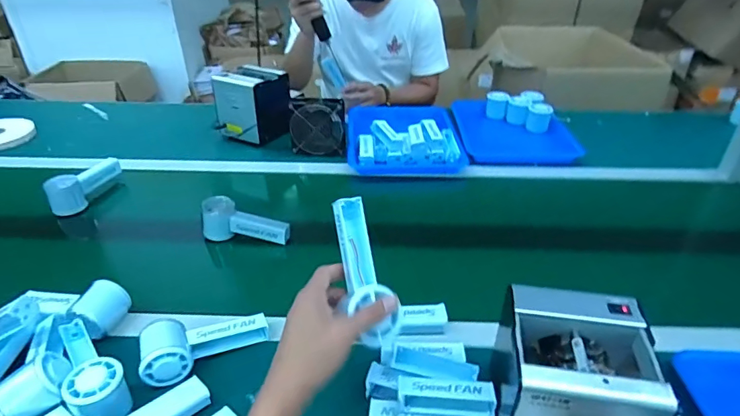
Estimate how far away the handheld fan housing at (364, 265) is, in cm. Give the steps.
Edges: (334, 201), (386, 344)
Real size ≈ 15.9 cm
Apparent size = √((386 − 334)² + (344 − 201)²) = 152 px
Focal length ≈ 460 px
Depth = focal length × real size ÷ apparent size = 460 × 15.9 ÷ 152 = 48.1 cm
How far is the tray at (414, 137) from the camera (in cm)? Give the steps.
Edges: (346, 155), (467, 155)
Real size ≈ 28.2 cm
Apparent size = 467 − 346 = 121 px
Depth = focal length × real size ÷ apparent size = 460 × 28.2 ÷ 121 = 107.2 cm
